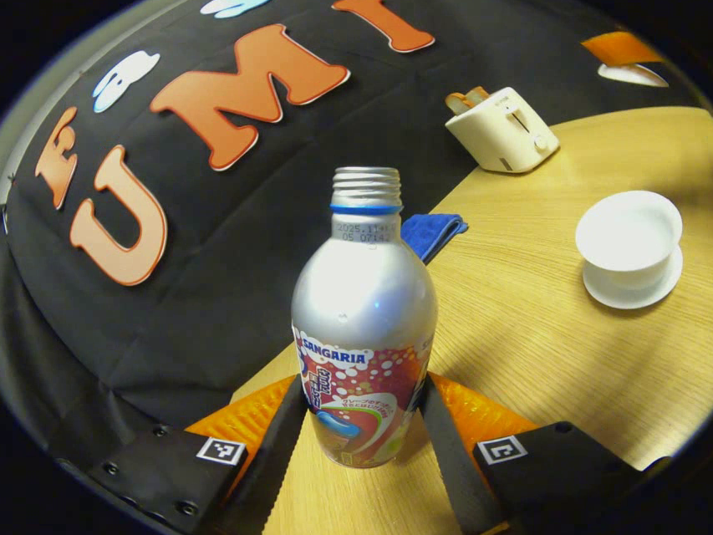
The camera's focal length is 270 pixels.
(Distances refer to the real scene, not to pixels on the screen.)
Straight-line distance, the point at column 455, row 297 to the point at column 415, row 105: 471 millimeters.
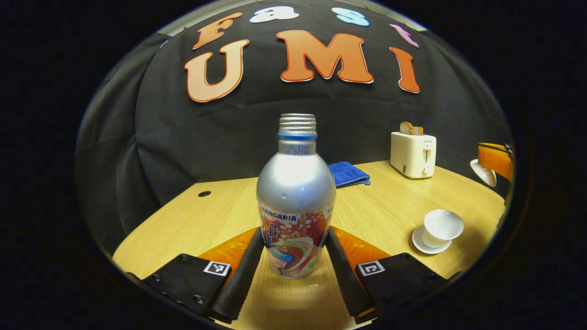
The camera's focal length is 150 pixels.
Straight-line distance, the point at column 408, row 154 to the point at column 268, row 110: 500 millimeters.
